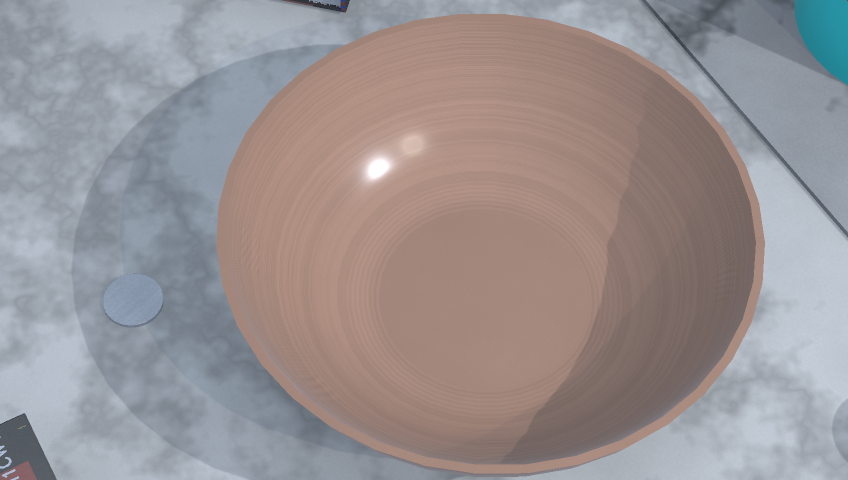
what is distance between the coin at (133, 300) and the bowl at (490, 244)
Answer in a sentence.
Going straight from the coin at (133, 300) to the bowl at (490, 244) covers 5.1 in.
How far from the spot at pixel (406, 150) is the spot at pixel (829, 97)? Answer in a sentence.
Between the spot at pixel (829, 97) and the spot at pixel (406, 150), the distance is 6.6 in.
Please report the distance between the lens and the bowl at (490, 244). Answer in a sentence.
In camera coordinates, the bowl at (490, 244) has a depth of 24.7 in.
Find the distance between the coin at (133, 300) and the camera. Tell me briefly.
The depth of the coin at (133, 300) is 24.1 in.
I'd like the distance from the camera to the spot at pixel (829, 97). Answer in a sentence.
Judging by eye, the spot at pixel (829, 97) is 26.3 in from the camera.
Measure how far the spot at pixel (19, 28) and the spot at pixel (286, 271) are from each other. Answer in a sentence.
From the spot at pixel (19, 28) to the spot at pixel (286, 271) it is 6.6 in.
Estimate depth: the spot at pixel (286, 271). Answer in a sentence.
The camera is separated from the spot at pixel (286, 271) by 23.6 in.
